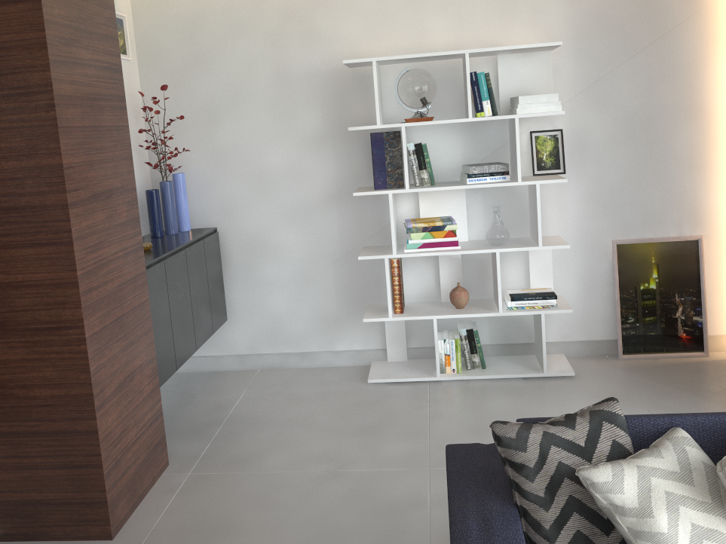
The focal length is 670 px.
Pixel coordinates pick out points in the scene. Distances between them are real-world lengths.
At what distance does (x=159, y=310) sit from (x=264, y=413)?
84 centimetres

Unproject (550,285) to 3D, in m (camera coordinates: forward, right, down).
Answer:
(3.92, 1.10, 0.07)

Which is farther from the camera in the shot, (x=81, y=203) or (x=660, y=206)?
(x=660, y=206)

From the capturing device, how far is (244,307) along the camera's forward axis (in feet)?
13.7

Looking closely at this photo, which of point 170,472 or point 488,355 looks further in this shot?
point 488,355

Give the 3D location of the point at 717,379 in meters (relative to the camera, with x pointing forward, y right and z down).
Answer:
(3.58, 1.87, 0.56)

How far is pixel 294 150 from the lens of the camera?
392cm

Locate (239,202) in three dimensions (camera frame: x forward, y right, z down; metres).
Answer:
(4.02, -0.75, -0.42)

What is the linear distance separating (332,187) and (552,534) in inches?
103

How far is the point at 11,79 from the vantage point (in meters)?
2.24

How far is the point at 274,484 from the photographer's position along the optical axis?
2897 millimetres

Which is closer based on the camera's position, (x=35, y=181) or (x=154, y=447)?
(x=35, y=181)

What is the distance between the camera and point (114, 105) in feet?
8.76

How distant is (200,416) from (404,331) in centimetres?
127

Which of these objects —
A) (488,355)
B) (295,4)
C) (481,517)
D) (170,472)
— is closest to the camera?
(481,517)

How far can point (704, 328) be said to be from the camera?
3.86 m

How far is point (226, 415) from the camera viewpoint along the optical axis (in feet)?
11.9

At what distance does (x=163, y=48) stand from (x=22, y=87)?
175 centimetres

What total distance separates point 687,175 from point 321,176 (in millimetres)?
2096

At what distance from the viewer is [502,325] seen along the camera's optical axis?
404cm

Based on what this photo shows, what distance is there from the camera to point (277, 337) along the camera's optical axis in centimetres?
419

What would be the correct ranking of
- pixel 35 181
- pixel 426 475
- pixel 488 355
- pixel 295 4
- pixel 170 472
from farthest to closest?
pixel 488 355
pixel 295 4
pixel 170 472
pixel 426 475
pixel 35 181

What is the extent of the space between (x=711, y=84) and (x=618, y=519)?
9.53 feet
